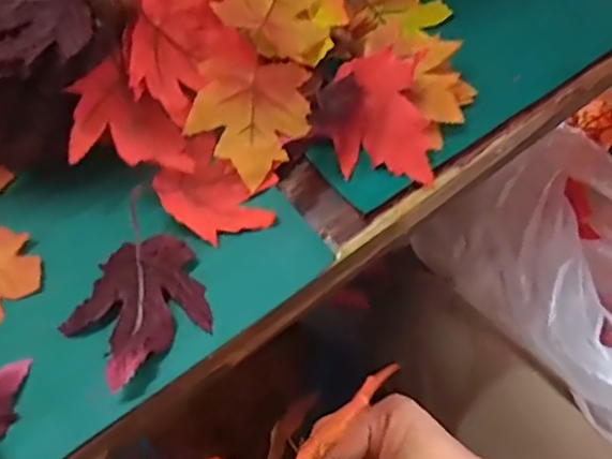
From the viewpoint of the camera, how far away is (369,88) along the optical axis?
16.32 inches

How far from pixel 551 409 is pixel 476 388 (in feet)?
0.203

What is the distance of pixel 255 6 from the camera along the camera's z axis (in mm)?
416

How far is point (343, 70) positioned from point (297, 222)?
114 millimetres

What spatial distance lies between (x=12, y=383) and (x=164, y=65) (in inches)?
8.34

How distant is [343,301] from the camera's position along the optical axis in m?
0.810

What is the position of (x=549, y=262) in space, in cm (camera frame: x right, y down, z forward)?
(22.1, 3.0, 56.2)

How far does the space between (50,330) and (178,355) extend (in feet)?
0.258

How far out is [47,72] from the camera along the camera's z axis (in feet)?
1.178

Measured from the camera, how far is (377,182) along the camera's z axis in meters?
0.406

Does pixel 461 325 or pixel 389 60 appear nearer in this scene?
pixel 389 60

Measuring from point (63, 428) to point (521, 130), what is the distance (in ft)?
1.131

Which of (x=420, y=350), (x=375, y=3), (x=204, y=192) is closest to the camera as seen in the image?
(x=204, y=192)

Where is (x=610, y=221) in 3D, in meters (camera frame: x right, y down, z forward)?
(0.372, -0.010, 0.755)

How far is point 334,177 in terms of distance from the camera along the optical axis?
0.412 meters

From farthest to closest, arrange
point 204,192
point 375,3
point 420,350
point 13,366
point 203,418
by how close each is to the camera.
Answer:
1. point 203,418
2. point 420,350
3. point 375,3
4. point 204,192
5. point 13,366

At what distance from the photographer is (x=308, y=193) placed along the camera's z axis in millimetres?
416

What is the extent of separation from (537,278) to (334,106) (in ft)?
0.878

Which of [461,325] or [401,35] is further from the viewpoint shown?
[461,325]

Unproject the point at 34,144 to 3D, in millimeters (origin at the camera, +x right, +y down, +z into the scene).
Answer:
(-174, -55, 397)

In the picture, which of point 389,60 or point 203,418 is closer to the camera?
point 389,60

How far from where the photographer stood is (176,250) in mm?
377

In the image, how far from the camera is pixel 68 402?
352 millimetres
